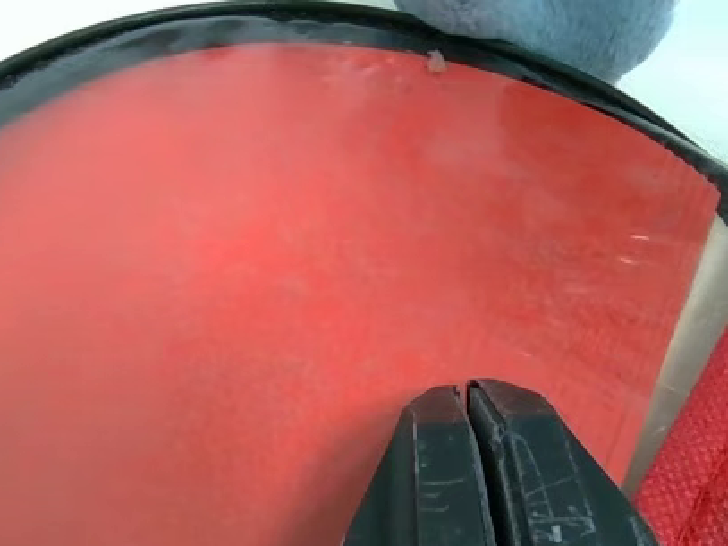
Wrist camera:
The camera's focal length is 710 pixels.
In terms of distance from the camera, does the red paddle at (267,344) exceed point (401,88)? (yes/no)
no
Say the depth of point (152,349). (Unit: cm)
11.3cm
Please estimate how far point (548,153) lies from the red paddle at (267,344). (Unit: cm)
7.3cm
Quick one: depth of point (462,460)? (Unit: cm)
7.1cm
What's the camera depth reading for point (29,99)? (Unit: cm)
15.3cm
